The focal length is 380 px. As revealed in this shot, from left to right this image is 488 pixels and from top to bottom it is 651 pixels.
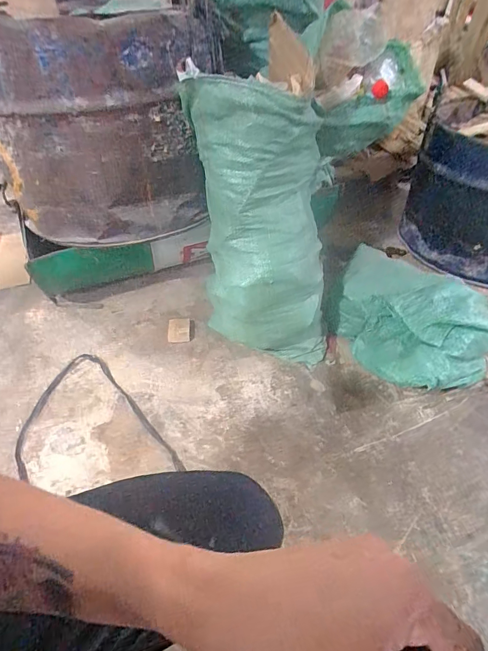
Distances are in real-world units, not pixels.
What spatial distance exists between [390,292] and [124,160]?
0.691 meters

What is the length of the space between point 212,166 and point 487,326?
0.712 m

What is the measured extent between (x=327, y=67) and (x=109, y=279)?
0.778m

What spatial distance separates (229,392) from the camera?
2.993 ft

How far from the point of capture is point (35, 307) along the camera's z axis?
1.143 m

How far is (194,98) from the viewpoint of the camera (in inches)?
27.21

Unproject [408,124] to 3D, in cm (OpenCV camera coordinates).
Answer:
(63.6, -77.6, 144.9)

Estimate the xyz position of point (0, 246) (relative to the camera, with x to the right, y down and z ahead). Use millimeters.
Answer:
(-875, -285, 1349)

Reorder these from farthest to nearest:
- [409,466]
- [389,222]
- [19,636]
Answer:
[389,222] > [409,466] > [19,636]

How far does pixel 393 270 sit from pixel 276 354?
0.382 meters

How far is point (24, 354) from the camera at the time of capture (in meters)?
1.020

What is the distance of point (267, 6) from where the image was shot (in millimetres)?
782

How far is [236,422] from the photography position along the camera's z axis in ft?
2.826

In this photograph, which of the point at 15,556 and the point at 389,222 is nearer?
the point at 15,556

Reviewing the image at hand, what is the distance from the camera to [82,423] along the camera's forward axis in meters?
0.868

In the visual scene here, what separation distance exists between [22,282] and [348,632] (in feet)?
4.364

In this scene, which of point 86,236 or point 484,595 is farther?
point 86,236

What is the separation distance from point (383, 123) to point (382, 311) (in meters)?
0.420

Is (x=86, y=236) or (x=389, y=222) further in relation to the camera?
(x=389, y=222)

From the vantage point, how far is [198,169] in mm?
862

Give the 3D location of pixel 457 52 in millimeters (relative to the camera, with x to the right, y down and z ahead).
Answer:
(1040, -1329, 1829)

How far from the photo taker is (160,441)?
827 millimetres

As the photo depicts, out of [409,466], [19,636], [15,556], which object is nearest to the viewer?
[15,556]
